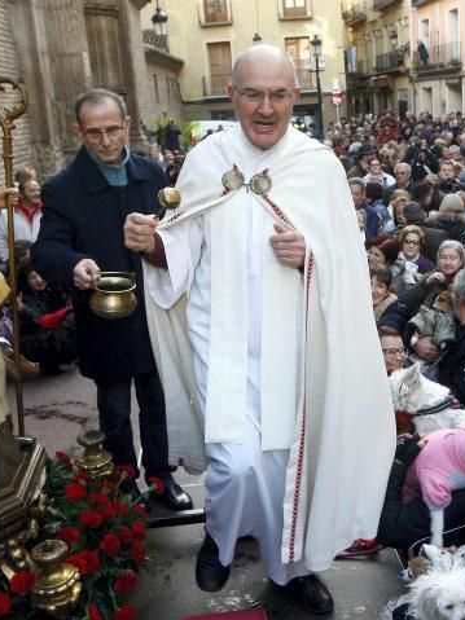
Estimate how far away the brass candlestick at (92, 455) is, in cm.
327.3
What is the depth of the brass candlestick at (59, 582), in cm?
252.5
